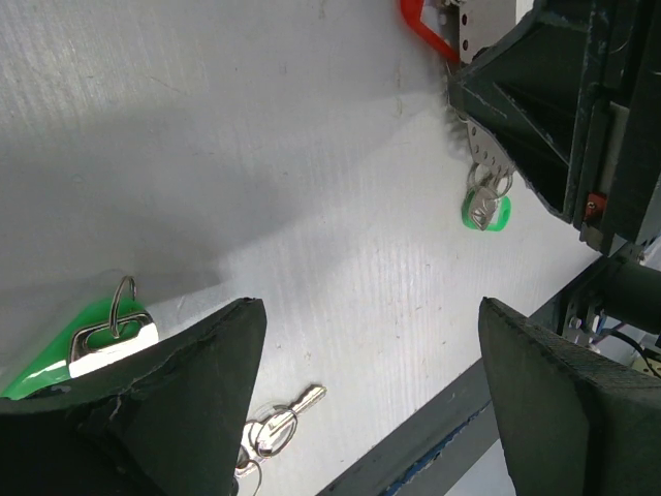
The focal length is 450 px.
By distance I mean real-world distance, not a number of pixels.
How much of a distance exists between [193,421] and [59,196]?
0.227 feet

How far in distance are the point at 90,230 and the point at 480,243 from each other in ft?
0.697

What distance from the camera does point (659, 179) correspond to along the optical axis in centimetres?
9.2

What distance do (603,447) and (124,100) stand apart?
0.134m

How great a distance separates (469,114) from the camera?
0.166 m

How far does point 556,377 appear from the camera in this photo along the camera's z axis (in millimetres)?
82

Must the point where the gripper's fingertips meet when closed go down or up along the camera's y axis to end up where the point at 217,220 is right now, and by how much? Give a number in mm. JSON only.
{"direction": "up", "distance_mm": 29}

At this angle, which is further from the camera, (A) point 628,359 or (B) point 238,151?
(A) point 628,359

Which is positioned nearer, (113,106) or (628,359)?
(113,106)

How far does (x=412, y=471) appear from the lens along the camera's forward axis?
1.003 ft

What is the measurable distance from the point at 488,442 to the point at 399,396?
179 millimetres

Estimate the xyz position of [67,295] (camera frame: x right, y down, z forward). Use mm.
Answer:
(-72, 13, 130)

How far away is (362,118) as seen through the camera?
0.588ft

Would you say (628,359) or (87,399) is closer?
(87,399)

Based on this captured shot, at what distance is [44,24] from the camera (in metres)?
0.110

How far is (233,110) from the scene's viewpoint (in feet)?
0.475

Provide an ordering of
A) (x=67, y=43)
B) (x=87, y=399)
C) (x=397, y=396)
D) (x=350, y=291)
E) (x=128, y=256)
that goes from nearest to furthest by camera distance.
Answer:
(x=87, y=399)
(x=67, y=43)
(x=128, y=256)
(x=350, y=291)
(x=397, y=396)

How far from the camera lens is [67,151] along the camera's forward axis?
12.0 centimetres

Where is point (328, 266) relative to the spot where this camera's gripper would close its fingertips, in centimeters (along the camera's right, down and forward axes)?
(-1.3, -1.2, 4.4)

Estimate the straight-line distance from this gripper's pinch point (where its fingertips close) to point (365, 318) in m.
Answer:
0.072

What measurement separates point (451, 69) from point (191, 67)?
0.115 meters

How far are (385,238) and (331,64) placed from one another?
82 mm

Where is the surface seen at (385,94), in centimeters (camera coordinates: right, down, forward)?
(2.3, -6.3, 18.4)

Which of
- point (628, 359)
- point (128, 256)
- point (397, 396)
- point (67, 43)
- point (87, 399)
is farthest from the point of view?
point (628, 359)

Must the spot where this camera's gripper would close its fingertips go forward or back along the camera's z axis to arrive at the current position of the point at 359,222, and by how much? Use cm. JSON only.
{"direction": "forward", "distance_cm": 4.8}

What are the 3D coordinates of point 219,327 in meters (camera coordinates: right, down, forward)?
(-0.028, 0.020, 0.117)

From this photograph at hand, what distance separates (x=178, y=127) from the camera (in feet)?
0.445
